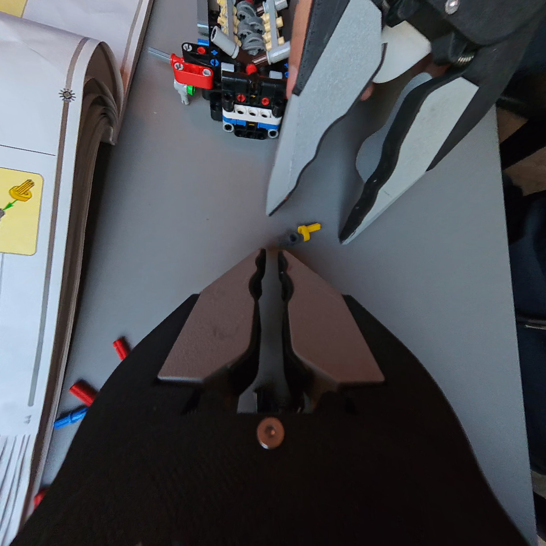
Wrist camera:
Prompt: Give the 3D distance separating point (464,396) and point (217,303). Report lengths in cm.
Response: approximately 20.1 cm

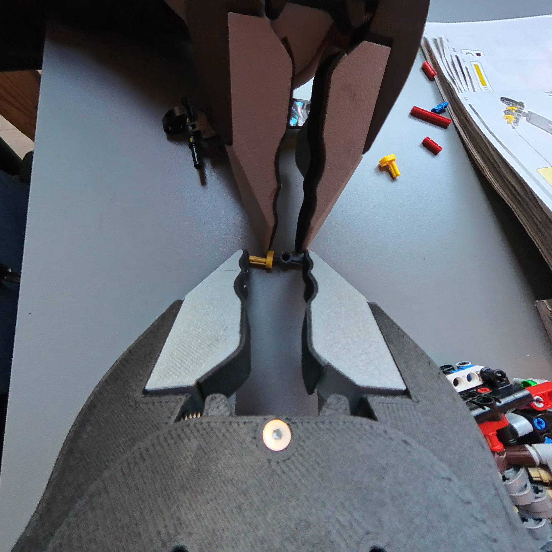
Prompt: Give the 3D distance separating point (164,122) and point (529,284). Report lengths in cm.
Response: approximately 27.7 cm

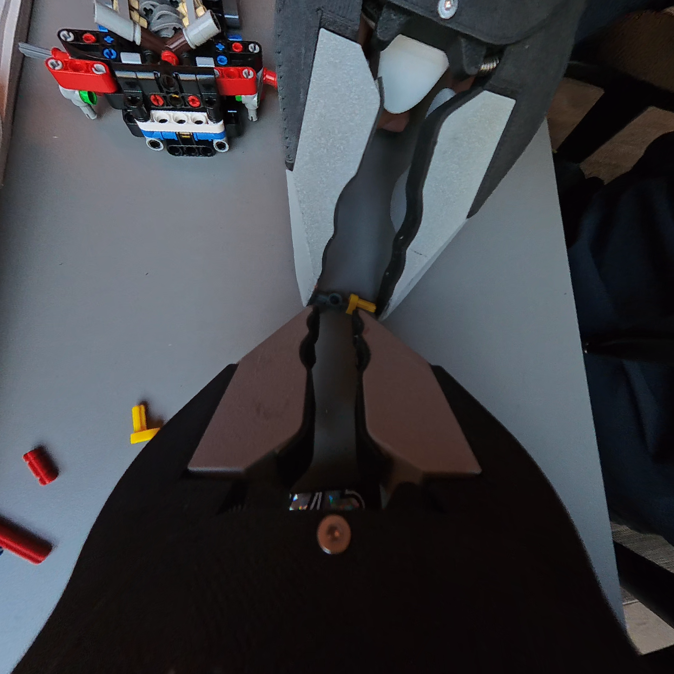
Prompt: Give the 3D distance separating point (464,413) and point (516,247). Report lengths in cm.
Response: approximately 16.1 cm

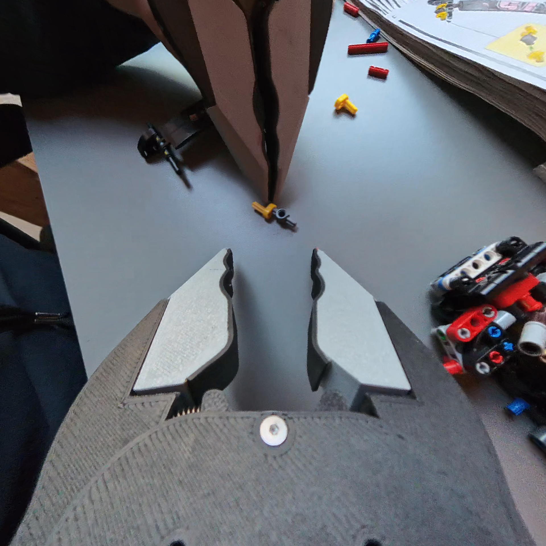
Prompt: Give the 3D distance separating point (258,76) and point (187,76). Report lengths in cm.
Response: approximately 12.3 cm

